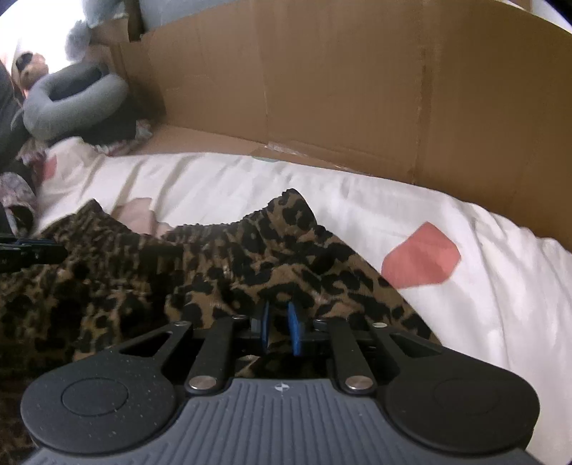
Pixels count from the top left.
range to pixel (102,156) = 372 millimetres
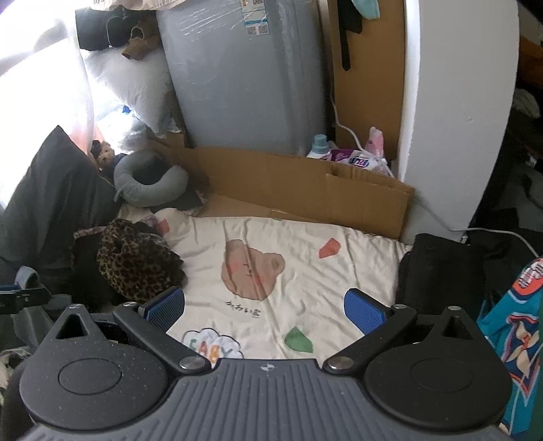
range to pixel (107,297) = 589 millimetres
